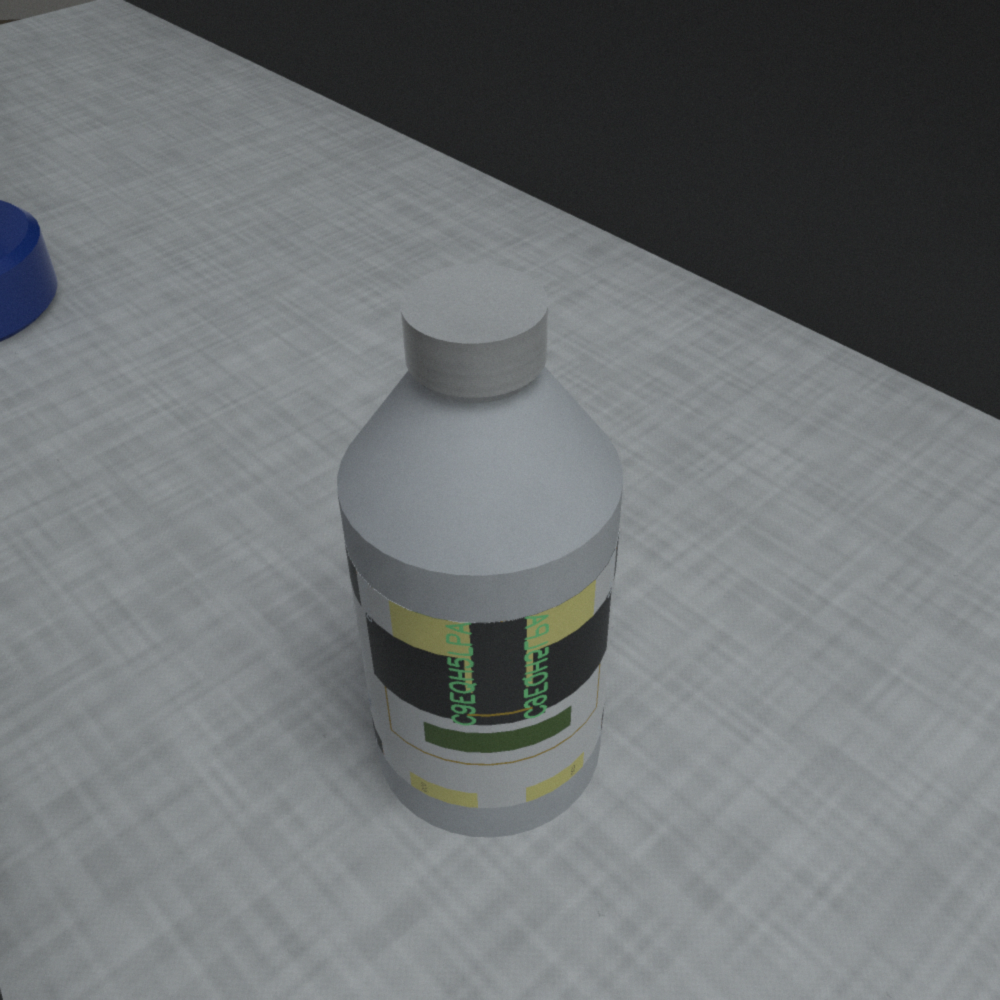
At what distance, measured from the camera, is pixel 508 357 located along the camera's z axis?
21.0cm

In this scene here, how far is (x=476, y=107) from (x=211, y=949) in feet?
1.466

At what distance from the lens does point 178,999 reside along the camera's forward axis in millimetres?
262

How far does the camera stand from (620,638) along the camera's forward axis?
0.345 m

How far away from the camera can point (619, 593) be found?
0.360 metres

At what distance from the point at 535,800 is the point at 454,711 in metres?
0.047

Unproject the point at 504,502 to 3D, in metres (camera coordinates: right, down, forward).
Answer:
(0.001, 0.001, 0.221)

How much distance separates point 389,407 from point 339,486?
0.93 inches

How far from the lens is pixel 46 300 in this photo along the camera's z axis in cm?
48.8

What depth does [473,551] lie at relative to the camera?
22.2cm

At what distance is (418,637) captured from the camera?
24.1cm

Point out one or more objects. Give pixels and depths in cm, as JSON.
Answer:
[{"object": "bottle", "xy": [482, 561], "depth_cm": 22.3}]

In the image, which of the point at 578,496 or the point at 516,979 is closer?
the point at 578,496

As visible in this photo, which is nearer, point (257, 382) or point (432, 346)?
point (432, 346)

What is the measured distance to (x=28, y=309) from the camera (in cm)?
47.8

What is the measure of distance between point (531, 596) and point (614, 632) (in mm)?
123

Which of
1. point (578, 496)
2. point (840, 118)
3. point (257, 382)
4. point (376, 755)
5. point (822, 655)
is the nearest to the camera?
point (578, 496)

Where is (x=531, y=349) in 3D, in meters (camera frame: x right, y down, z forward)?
(0.006, -0.030, 0.213)
